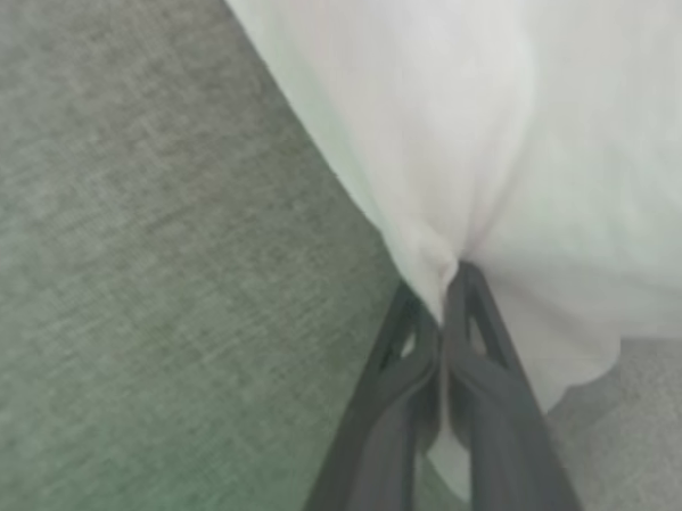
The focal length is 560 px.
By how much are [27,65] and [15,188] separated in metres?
0.01

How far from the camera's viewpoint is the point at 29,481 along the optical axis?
89 millimetres

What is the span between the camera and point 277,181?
8.2 cm

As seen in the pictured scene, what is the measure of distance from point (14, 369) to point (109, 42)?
0.148 ft

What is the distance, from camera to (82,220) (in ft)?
0.27

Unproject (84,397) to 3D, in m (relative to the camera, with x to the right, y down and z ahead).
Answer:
(-0.035, 0.020, 0.087)

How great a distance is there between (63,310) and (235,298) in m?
0.02

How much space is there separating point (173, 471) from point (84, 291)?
0.097 ft

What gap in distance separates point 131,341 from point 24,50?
0.04 metres

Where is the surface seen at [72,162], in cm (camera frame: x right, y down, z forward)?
(-3.4, -1.2, 7.9)

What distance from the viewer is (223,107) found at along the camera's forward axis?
7.9 centimetres

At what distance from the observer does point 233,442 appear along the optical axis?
0.296 feet

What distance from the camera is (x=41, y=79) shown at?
7.7 centimetres

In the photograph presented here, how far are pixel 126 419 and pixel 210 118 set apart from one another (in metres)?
0.04

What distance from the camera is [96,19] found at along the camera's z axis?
7.6cm

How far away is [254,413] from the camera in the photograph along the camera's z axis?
0.09 metres

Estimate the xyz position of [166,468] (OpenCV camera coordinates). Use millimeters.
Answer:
(-25, 31, 90)

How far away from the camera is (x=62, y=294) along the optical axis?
0.273ft
